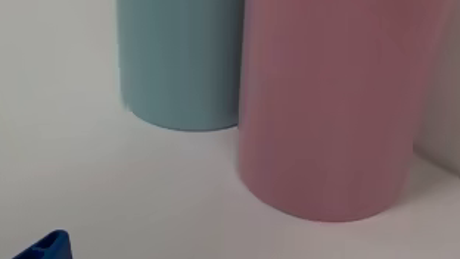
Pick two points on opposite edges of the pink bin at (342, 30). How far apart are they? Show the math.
True span ≈ 13.9 cm
Edges: (243, 54), (430, 61)
Span in the image = sqrt((430 - 243)^2 + (61 - 54)^2) = 187 px
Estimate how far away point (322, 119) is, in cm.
42.0
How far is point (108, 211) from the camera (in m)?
0.45
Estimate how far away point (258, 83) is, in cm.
43.9
